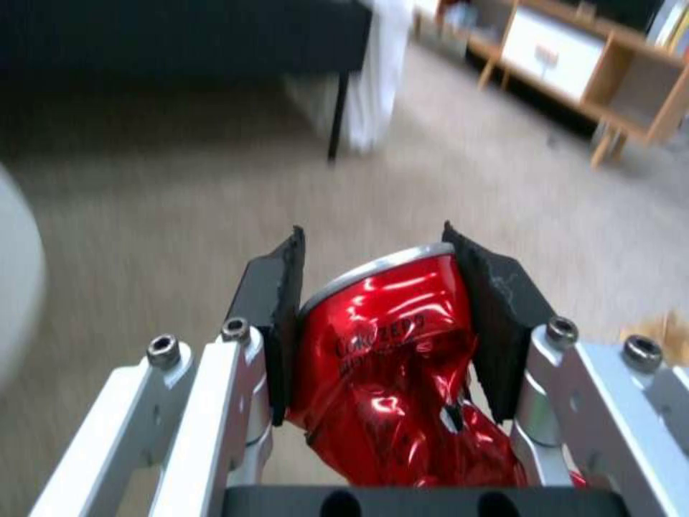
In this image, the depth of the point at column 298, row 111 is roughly 119 centimetres.
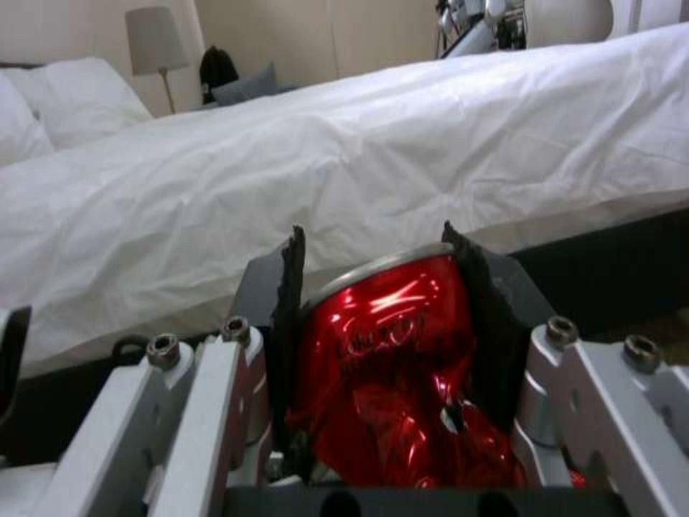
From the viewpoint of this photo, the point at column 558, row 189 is 54 centimetres away.
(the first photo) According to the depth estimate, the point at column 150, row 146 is 83 centimetres from the camera.
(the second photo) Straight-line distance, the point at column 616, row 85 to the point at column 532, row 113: 13 centimetres.
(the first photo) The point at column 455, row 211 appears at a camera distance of 99 centimetres.
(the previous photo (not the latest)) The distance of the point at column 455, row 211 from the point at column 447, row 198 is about 5 centimetres.
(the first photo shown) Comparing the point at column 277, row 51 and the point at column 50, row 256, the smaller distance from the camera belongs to the point at column 50, row 256.
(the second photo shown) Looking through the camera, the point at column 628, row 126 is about 53 centimetres away.
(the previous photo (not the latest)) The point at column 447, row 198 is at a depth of 103 centimetres.
